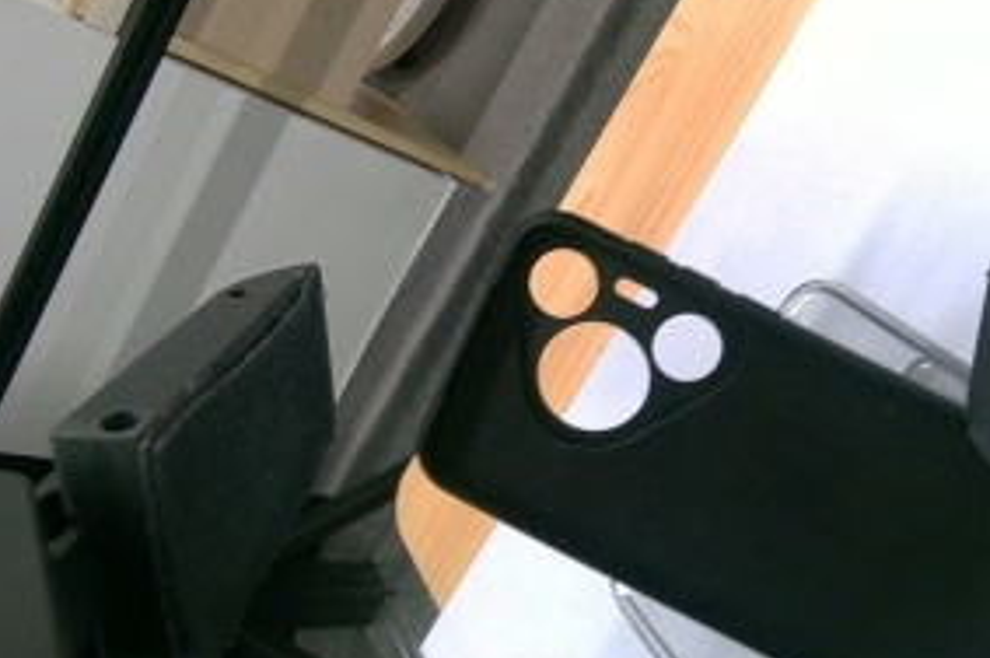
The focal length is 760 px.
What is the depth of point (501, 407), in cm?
19.5
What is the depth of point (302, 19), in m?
1.183
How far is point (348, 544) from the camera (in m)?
1.450
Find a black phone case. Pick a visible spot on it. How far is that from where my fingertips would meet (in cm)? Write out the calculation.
Where the fingertips would meet: at (633, 304), depth ≈ 11.4 cm
Black phone case: at (792, 498), depth ≈ 18.8 cm
Forward = object depth - fingertip depth = 18.8 - 11.4 = 7.4 cm
Right of the fingertips ≈ 4.6 cm
Down from the fingertips ≈ 5.3 cm
Distance = sqrt(forward^2 + right^2 + down^2) = sqrt(7.4^2 + 4.6^2 + 5.3^2) = 10.2 cm
